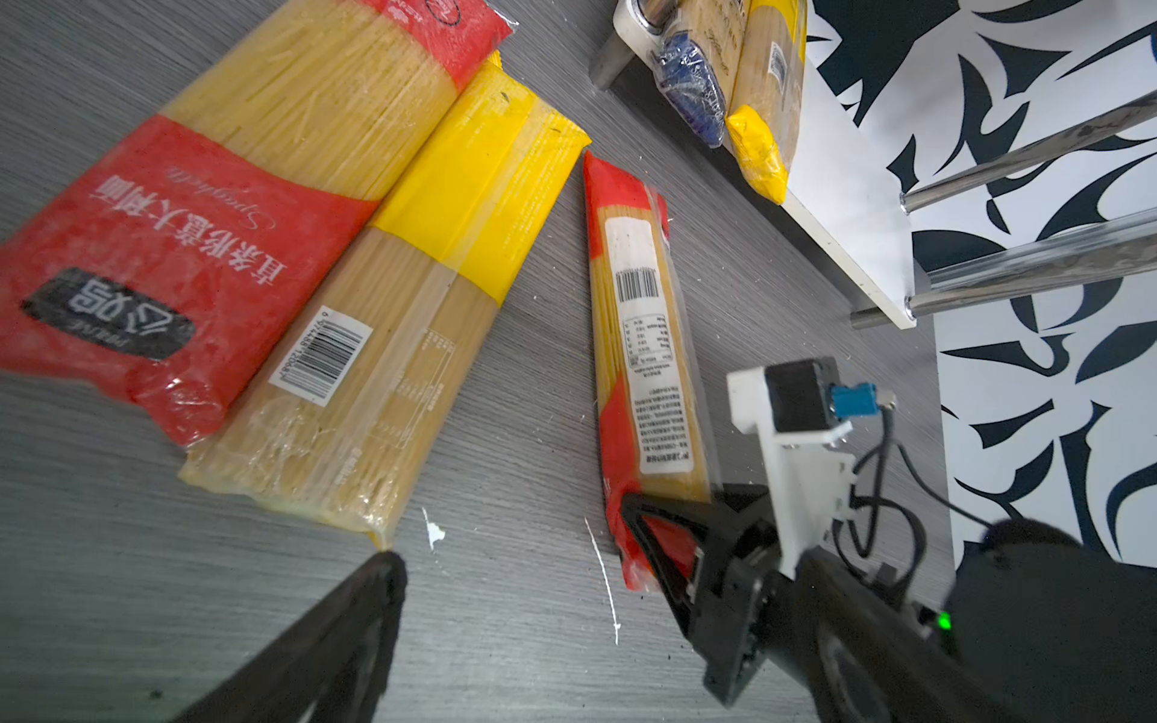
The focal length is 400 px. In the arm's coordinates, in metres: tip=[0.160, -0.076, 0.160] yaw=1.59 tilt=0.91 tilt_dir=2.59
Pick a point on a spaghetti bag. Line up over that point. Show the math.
Spaghetti bag: pixel (163, 272)
Where the gripper would land: (422, 514)
Gap right in the image ≈ -0.109 m
Gap up in the image ≈ 0.090 m
Image right, in the arm's axes = (cos(yaw), sin(yaw)) = (cos(1.59), sin(1.59)) = (-0.019, 1.000)
Image up, in the arm's axes = (-sin(yaw), cos(yaw)) = (-1.000, -0.019)
Move = gap right * image right + gap up * image up = -0.109 * (-0.019, 1.000) + 0.090 * (-1.000, -0.019) = (-0.088, -0.111) m
New position = tip + move = (0.160, -0.076) + (-0.088, -0.111) = (0.072, -0.187) m
Distance to move = sqrt((-0.088)^2 + (-0.111)^2) = 0.142 m
Lined up before the move (within 0.02 m)? 0.142 >= 0.02, so no
